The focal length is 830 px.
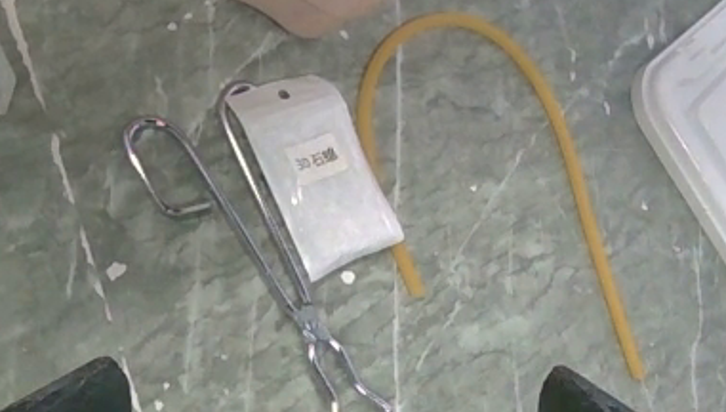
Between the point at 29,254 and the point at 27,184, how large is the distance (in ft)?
0.098

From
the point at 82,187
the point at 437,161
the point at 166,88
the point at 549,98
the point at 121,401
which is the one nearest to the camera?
the point at 121,401

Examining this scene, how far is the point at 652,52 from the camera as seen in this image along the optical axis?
1.863 ft

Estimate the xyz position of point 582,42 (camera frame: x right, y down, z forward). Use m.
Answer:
(0.140, -0.103, 0.536)

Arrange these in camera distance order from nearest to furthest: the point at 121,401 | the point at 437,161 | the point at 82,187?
the point at 121,401, the point at 82,187, the point at 437,161

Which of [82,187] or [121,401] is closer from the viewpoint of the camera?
[121,401]

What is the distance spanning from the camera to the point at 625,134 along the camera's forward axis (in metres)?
0.533

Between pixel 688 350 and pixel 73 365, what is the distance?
369 millimetres

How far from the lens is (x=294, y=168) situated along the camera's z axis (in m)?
0.396

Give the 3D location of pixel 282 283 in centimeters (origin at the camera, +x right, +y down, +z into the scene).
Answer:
(-3.8, 3.7, 38.7)

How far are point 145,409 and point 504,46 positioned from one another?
0.968ft

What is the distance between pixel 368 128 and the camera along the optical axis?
16.97 inches

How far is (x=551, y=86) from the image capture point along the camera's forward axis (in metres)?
0.511

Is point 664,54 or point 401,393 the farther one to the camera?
point 664,54

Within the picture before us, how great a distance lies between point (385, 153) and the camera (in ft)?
1.434

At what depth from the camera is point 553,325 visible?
46.1 cm

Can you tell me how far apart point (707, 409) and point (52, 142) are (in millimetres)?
409

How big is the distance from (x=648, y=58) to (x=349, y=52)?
23.5 centimetres

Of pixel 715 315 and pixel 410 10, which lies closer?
pixel 410 10

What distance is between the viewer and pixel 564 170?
49.8 centimetres

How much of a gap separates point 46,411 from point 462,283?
13.39 inches

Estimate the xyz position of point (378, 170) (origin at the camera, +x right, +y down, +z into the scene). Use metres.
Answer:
(0.008, -0.018, 0.432)

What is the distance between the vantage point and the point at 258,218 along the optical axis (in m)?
0.390
